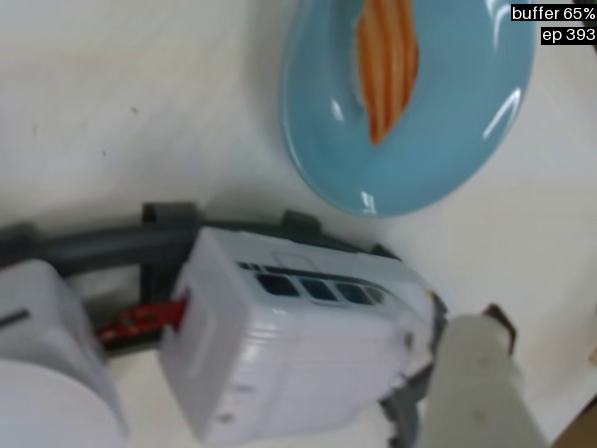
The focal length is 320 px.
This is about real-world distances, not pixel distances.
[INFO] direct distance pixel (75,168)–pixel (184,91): 43 millimetres
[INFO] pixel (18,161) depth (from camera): 101 millimetres
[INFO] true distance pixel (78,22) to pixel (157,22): 22 millimetres
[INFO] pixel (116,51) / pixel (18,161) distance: 45 millimetres
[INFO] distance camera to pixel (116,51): 96 millimetres
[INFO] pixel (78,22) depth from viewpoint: 91 millimetres
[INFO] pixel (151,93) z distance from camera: 102 millimetres
